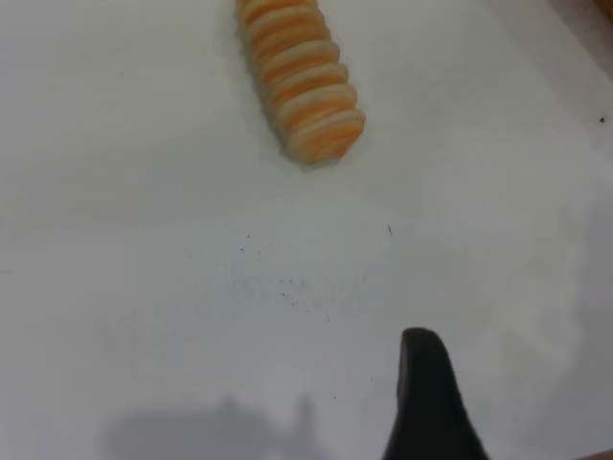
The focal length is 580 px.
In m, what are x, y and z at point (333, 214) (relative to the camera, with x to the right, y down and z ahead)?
(0.015, -0.017, 0.423)

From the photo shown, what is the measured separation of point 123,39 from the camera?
0.436 m

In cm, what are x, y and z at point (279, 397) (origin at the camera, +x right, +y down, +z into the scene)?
(-2.2, 10.4, 38.1)

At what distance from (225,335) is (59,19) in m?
0.262

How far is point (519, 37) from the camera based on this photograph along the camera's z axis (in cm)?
49.3

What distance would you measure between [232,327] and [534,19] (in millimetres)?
361

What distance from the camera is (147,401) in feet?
1.206

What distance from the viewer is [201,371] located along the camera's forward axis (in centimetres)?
37.8

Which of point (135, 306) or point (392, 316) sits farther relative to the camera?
point (392, 316)

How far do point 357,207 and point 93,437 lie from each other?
0.752ft

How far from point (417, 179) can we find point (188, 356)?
0.685 ft

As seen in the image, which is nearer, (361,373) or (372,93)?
(361,373)

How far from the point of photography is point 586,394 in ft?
1.359

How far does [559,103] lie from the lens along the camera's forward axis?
0.480m

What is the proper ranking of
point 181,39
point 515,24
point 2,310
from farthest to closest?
point 515,24
point 181,39
point 2,310

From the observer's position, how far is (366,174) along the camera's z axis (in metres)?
0.436

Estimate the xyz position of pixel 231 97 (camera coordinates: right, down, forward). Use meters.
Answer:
(-0.061, -0.104, 0.437)

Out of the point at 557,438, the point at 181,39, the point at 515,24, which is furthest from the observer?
the point at 515,24

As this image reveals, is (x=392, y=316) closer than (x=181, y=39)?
Yes

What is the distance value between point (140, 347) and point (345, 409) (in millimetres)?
138

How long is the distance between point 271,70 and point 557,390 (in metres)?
0.300

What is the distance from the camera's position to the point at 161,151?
416mm

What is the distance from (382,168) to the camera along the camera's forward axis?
44.0 cm
